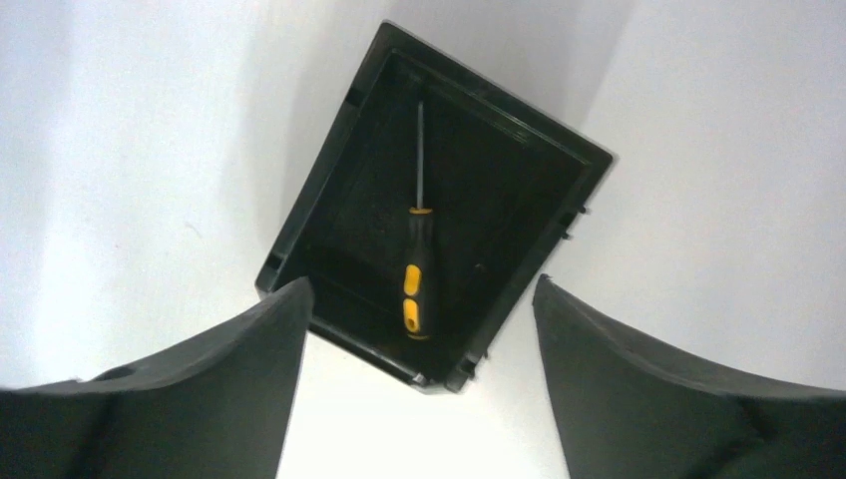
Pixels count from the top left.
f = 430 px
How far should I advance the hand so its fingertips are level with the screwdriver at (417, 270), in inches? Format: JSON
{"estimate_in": 3.0}
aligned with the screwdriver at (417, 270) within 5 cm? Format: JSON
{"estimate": false}
